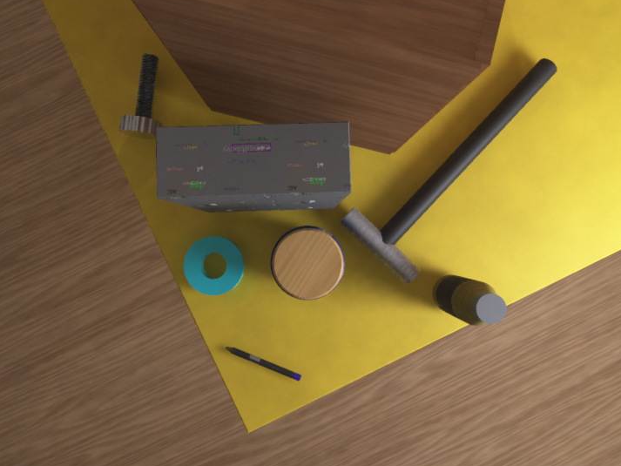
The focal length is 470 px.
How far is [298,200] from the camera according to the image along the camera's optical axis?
440mm

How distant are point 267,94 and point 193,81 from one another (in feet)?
0.26

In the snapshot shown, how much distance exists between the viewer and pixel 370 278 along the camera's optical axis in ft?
1.91

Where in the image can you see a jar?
(307, 262)

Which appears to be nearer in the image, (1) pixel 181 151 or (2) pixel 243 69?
(1) pixel 181 151

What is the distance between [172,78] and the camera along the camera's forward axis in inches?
22.81

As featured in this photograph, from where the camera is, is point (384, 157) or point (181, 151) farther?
point (384, 157)

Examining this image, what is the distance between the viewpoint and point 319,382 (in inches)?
22.80

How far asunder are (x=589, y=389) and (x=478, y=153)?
98.0 cm

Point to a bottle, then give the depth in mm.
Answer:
[469,300], 480 mm

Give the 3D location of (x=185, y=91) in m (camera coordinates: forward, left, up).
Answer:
(0.580, 0.157, 0.178)

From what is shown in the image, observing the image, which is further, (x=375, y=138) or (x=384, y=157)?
(x=384, y=157)

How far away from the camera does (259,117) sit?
0.55 metres

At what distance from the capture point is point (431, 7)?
0.29 metres

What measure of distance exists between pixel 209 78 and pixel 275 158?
0.444 ft

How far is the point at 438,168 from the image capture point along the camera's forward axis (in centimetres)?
57.0

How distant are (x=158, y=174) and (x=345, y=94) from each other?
0.17 m

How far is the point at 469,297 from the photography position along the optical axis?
0.48 m

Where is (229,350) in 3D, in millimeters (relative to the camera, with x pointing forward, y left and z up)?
(571, 99, -143)

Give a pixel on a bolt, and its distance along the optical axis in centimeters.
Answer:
(145, 103), 54.7 centimeters
